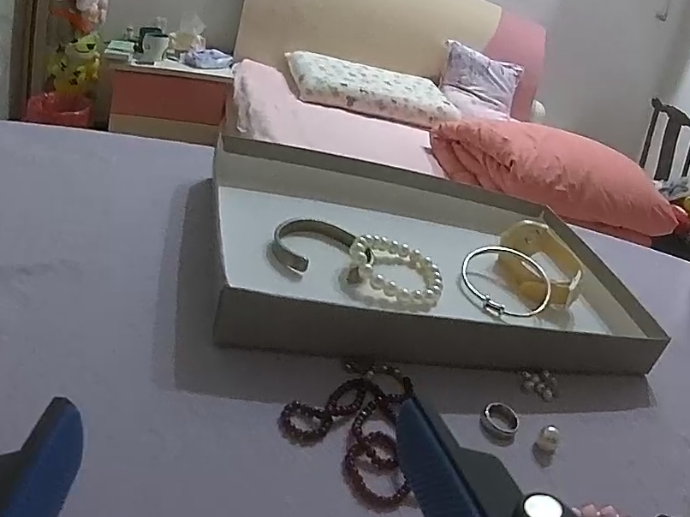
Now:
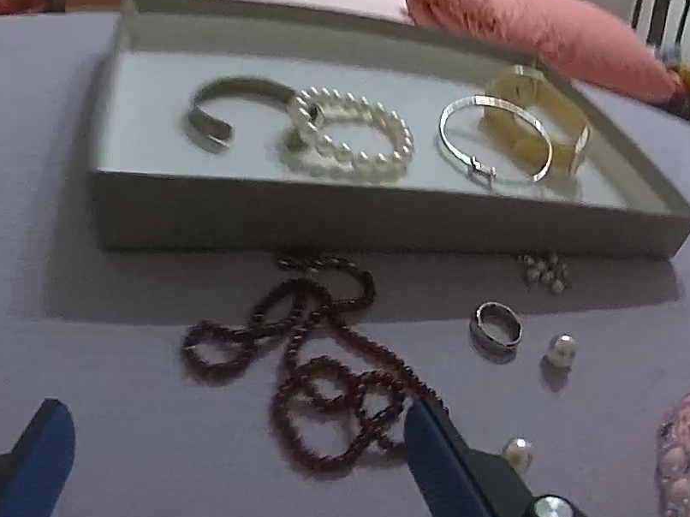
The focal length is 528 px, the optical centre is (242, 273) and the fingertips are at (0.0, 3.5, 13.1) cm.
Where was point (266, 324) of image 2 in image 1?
[338, 407]
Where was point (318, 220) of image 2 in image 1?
[371, 337]
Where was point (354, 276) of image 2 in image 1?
[398, 379]
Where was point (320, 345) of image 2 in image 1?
[376, 424]
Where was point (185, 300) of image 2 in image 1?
[279, 386]
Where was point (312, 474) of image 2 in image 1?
[373, 508]
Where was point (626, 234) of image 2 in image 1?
[607, 355]
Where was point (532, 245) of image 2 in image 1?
[530, 363]
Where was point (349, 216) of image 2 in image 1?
[394, 336]
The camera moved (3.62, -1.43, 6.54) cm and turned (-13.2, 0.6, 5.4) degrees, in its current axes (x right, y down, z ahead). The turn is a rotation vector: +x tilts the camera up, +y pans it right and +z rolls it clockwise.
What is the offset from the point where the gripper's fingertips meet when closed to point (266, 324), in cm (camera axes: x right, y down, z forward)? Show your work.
Same point in image 1: (338, 407)
Lens distortion: small
With the camera's turn undone = (338, 407) rotated by (13.2, -0.6, -5.4) degrees = (336, 274)
Disparity in x = 336 - 266 = 70 px
Pixels from centre = 336 - 242 = 94 px
Depth = (focal length * move right - pixels from centre * move ahead) / disparity = (528 * 3.62 - 94 * 6.54) / 70 = (1911.36 - 614.76) / 70 = 1296.6 / 70 = 18.5 cm
Right of the camera = (x - centre x) * depth / focal length = (266 - 242) * 18.5 / 528 = 0.8 cm
Down from the camera = (y - centre y) * depth / focal length = (324 - 273) * 18.5 / 528 = 1.8 cm
Offset = (right, down, depth) - fingertips = (0.8, 1.8, 18.5) - (0.0, 3.5, 13.1) = (0.8, -1.7, 5.4) cm
Between the fingers? no
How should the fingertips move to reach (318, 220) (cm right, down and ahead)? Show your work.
Same point in image 1: (371, 337)
Lens distortion: too large to triangulate
Estimated depth ≈ 19.0 cm
Right of the camera = (x - centre x) * depth / focal length = (318 - 242) * 19.0 / 528 = 2.7 cm
Down from the camera = (y - centre y) * depth / focal length = (220 - 273) * 19.0 / 528 = -1.9 cm
Offset = (right, down, depth) - fingertips = (2.7, -1.9, 19.0) - (0.0, 3.5, 13.1) = (2.7, -5.4, 5.9) cm
Between the fingers? no
